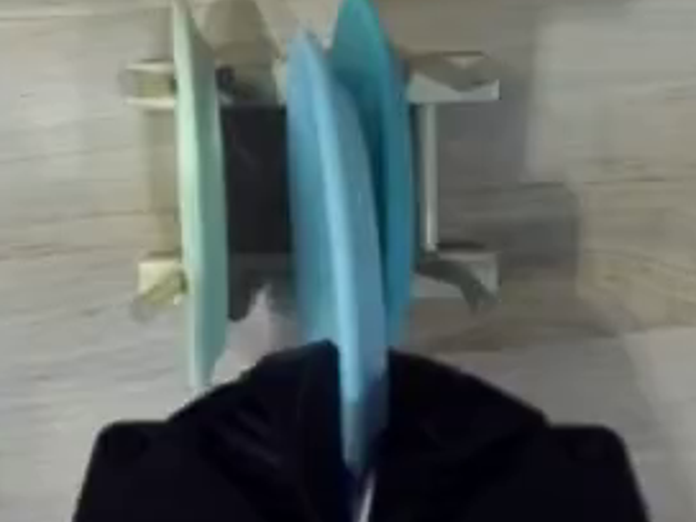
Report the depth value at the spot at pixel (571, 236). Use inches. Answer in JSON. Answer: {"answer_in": 13.5}
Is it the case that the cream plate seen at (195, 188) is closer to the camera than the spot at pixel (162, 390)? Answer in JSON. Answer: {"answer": true}
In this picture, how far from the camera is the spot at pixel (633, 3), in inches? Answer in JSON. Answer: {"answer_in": 13.1}
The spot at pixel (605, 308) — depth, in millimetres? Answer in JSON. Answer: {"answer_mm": 348}
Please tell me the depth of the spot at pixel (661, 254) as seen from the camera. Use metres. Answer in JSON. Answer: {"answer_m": 0.345}
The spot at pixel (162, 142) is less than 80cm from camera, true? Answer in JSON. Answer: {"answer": true}
